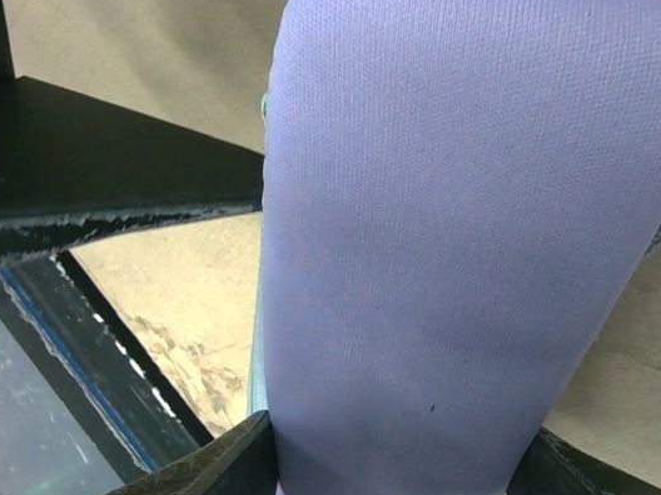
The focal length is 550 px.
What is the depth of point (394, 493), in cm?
11.6
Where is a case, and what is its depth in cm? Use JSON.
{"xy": [465, 213], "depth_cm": 7.9}
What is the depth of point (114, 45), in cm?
19.5
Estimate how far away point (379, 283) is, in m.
0.089
